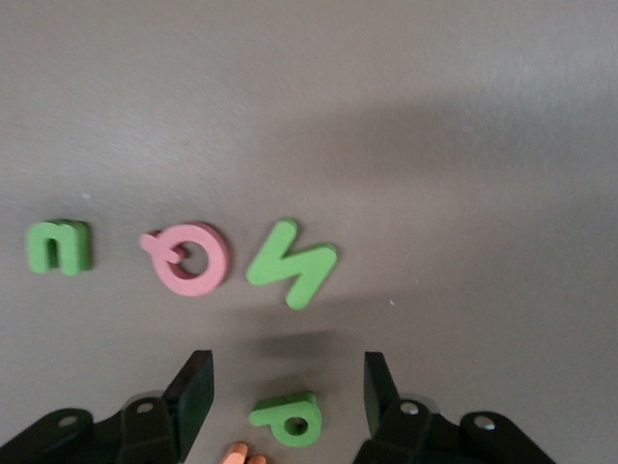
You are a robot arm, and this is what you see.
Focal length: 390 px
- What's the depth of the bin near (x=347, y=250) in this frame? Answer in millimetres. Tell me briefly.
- I'd need a view that shows the bin, and this one doesn't.
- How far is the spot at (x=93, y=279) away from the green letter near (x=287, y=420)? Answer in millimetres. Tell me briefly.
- distance from the spot at (x=93, y=279) to the green letter near (x=287, y=420) is roughly 115 mm
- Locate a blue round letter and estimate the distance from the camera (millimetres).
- This image doesn't seem to have a blue round letter in it.
